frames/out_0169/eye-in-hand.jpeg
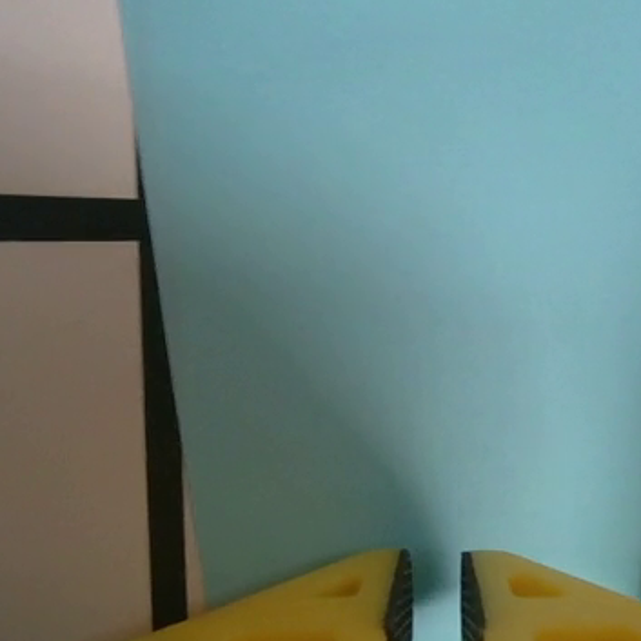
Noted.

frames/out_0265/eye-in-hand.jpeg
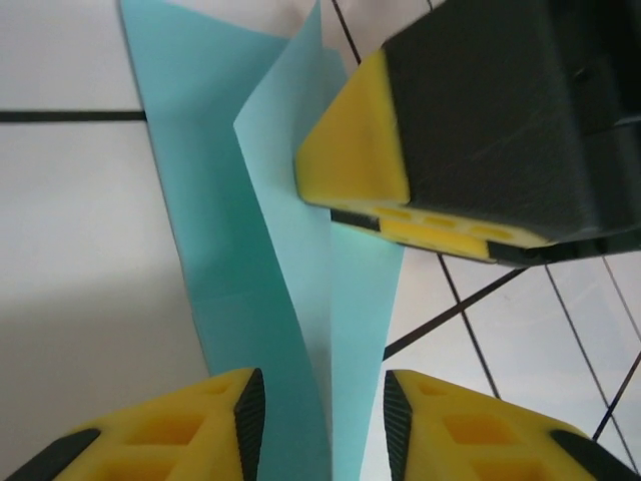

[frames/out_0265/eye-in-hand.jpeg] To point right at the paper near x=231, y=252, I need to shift 2.9cm to the left and 1.5cm up.
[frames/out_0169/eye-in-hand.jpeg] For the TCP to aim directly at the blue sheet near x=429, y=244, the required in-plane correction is 0.1cm to the left and 3.9cm up.
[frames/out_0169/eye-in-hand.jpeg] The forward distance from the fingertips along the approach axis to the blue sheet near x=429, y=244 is 2.2cm.
